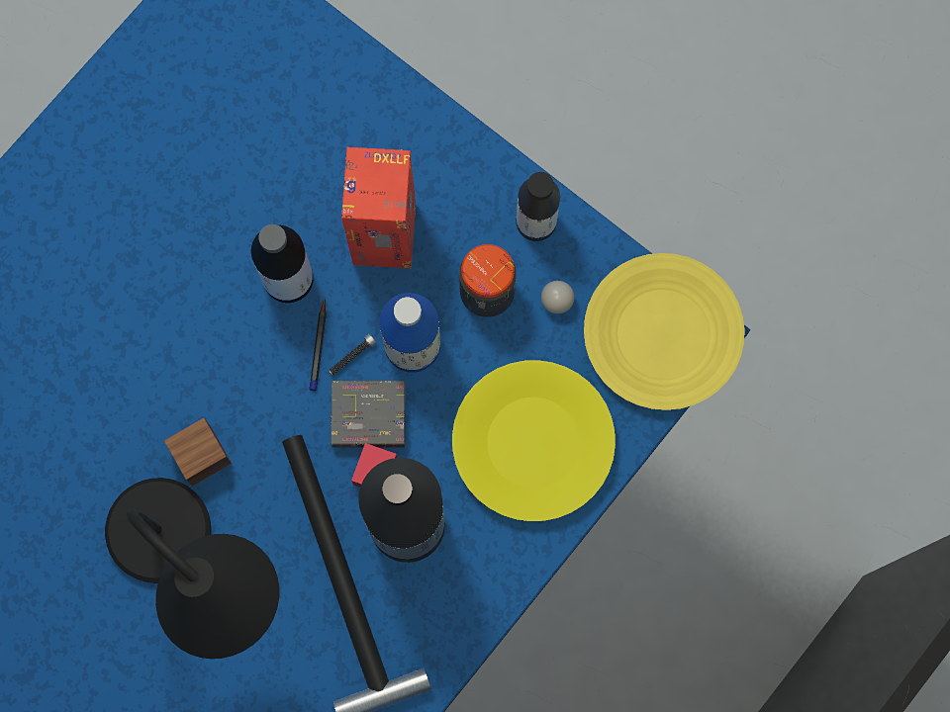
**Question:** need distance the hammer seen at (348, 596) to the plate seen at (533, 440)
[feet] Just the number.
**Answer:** 0.9

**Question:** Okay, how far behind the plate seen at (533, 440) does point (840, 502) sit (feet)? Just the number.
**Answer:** 2.7

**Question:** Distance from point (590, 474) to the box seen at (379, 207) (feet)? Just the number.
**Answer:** 1.3

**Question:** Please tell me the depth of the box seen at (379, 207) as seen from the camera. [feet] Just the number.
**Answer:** 7.0

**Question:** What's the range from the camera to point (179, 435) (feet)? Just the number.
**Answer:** 7.4

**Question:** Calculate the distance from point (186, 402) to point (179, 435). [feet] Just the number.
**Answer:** 0.2

